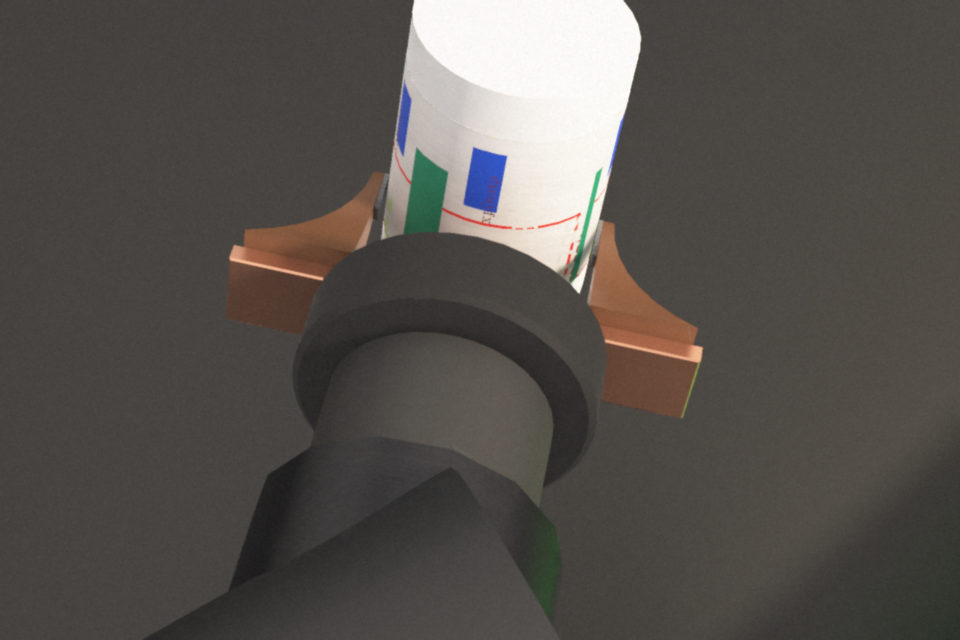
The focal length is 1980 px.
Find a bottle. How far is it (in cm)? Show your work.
Pixel: (512, 123)
Opposite edges: (400, 98), (614, 149)
Apparent size = √((614 − 400)² + (149 − 98)²) = 220 px
Physical size ≈ 6.1 cm
Depth = focal length × physical size ÷ apparent size = 1980 × 6.1 ÷ 220 = 54.9 cm
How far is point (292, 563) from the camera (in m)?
0.437
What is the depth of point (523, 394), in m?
0.502
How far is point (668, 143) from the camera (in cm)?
91.2
